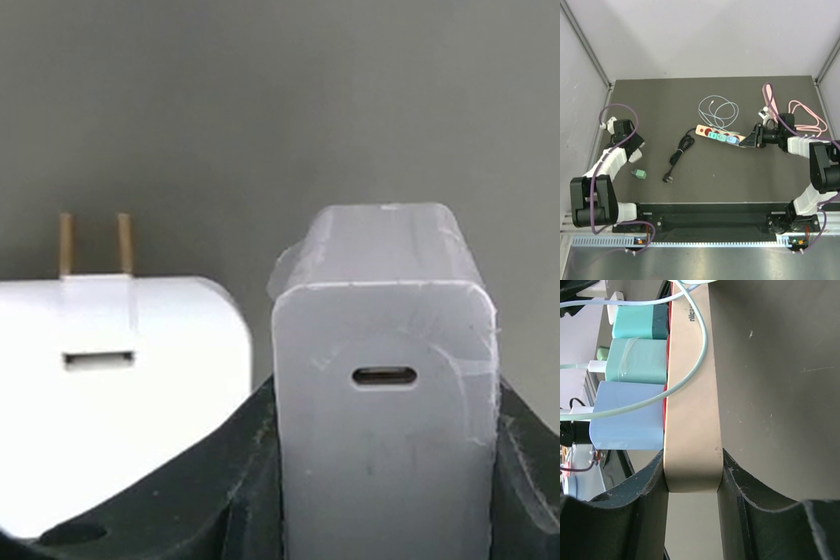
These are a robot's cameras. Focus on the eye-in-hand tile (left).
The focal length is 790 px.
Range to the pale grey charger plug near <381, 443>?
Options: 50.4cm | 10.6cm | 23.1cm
10.6cm
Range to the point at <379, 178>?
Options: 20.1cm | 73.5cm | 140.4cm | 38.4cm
20.1cm
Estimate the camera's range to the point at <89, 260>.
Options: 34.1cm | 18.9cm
18.9cm
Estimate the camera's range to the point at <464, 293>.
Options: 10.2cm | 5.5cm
10.2cm
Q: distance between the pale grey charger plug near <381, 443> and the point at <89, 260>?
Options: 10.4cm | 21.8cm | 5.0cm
10.4cm
